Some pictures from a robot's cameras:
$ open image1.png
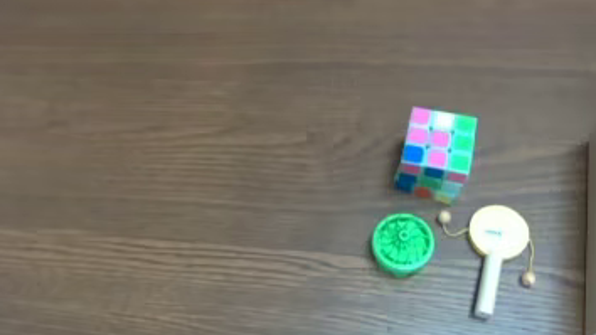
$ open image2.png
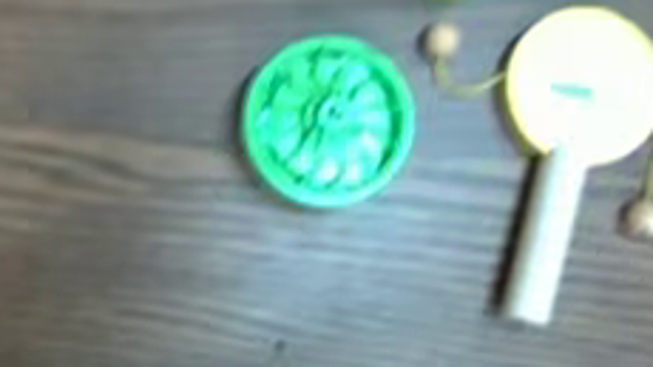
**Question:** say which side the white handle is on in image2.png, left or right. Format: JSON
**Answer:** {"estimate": "right"}

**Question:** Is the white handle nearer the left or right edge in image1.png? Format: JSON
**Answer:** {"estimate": "right"}

